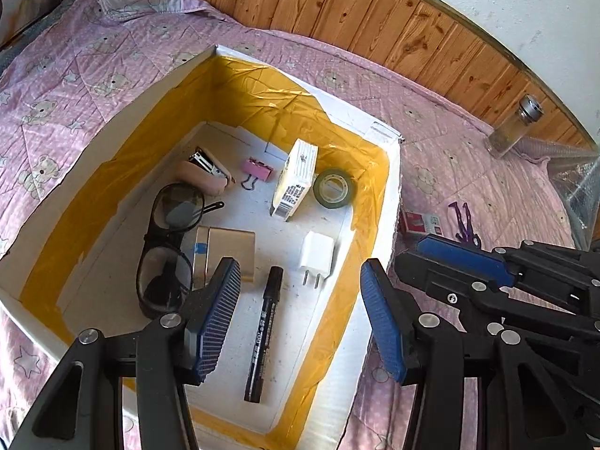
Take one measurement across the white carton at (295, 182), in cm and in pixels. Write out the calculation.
Real span ≈ 8.4 cm
Edges: (282, 217), (310, 143)
Apparent span = √((310 − 282)² + (217 − 143)²) = 79 px
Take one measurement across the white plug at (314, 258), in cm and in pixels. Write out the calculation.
Real span ≈ 3.3 cm
Edges: (300, 257), (332, 261)
Apparent span = √((332 − 300)² + (261 − 257)²) = 32 px
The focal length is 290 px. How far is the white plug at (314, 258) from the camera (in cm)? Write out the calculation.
Distance from the camera = focal length × real span / apparent span = 290 × 3.3 / 32 = 29.9 cm
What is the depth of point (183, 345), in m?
0.070
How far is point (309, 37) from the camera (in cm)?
58.8
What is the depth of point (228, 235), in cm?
24.2
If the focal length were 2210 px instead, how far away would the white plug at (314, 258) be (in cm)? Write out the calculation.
Distance from the camera = focal length × real span / apparent span = 2210 × 3.3 / 32 = 227.9 cm
